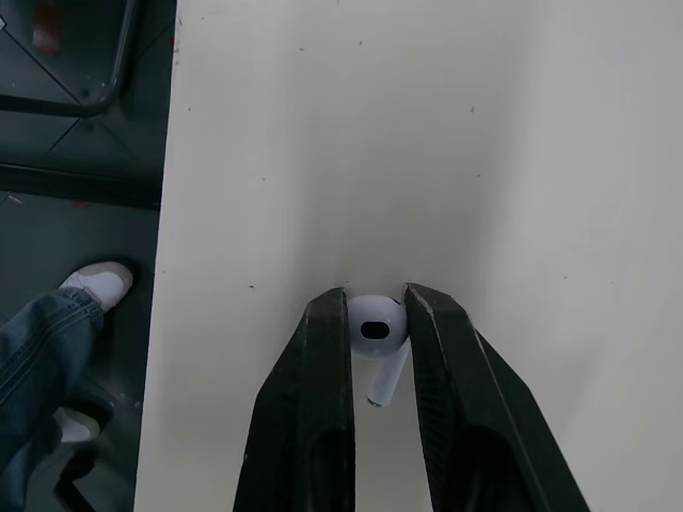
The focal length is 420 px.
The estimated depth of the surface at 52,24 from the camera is 0.643 metres.
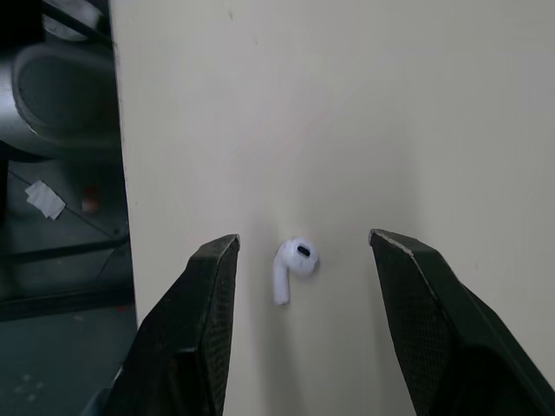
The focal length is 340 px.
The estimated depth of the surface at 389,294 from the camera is 0.087 metres.
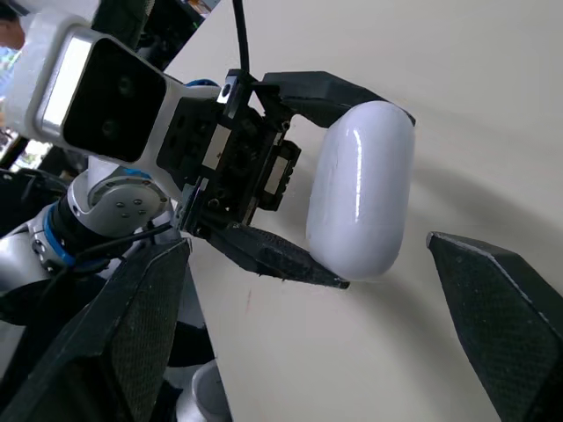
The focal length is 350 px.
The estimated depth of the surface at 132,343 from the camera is 0.064 metres.
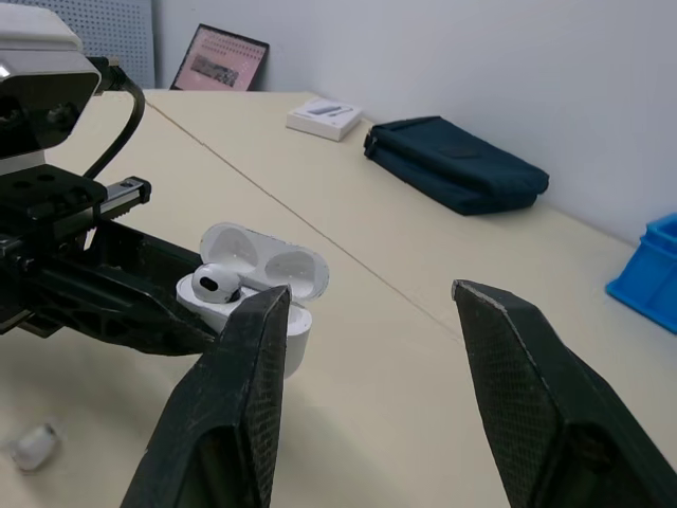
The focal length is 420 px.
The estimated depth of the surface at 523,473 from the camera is 0.068 metres.
